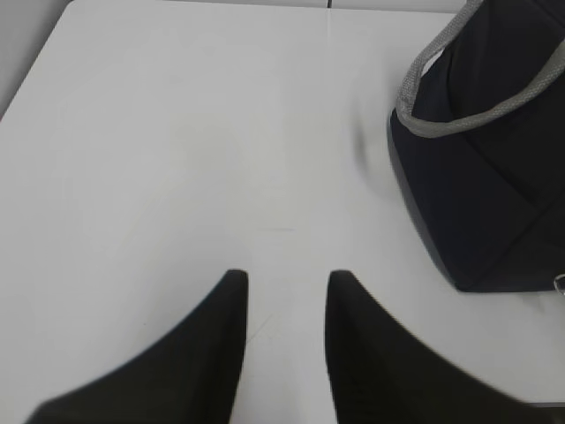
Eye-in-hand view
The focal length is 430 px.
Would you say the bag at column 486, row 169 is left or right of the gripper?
Right

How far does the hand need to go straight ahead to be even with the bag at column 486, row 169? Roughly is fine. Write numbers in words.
Nine inches

